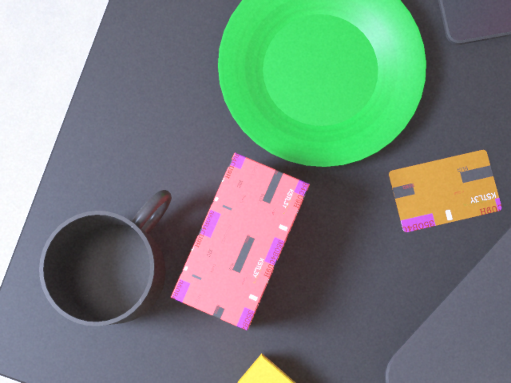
The estimated depth of the plate at pixel (322, 76) from the camera is 29 inches.
The camera depth at the mug at pixel (105, 265) is 28 inches.
The distance of the plate at pixel (322, 76) from the box at pixel (240, 241) is about 7 inches.
The card at pixel (445, 191) has a depth from the camera of 29 inches.
The depth of the box at pixel (240, 241) is 25 inches.
From the lens, the surface at (452, 165) is about 29 inches away.
The actual distance between the surface at (205, 266) and the card at pixel (445, 191) is close to 9 inches.
